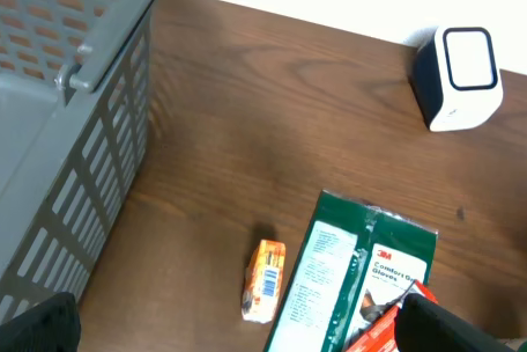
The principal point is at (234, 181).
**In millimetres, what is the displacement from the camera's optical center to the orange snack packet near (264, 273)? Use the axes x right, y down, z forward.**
(29, 89, 363)

